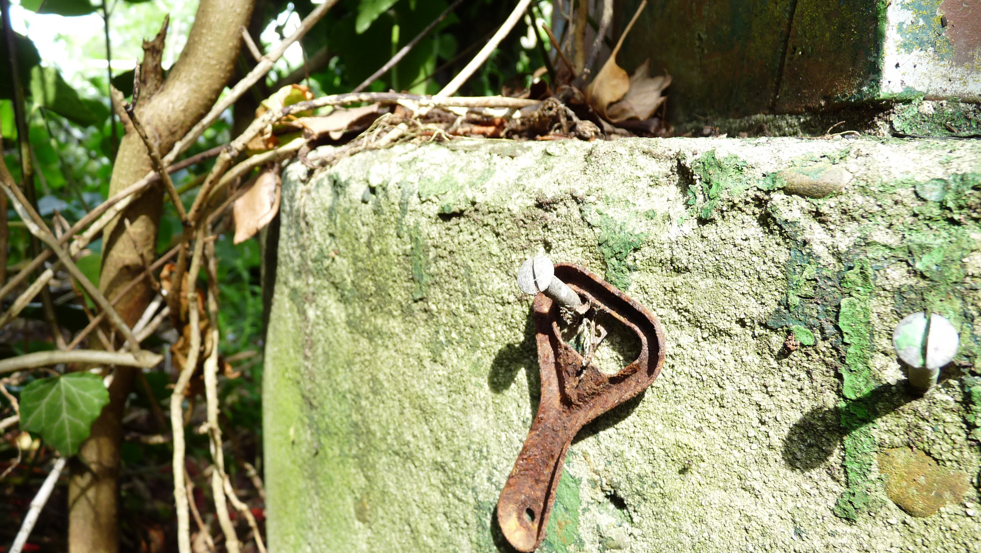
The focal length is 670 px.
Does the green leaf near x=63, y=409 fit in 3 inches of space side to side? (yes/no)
Yes.
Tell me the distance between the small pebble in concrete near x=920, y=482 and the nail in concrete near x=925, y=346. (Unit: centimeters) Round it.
4
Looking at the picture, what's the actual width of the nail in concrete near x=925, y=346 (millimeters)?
17
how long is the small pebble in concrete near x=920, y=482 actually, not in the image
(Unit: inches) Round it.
1
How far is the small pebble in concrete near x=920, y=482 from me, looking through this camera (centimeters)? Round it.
17
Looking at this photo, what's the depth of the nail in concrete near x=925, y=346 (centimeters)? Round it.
15
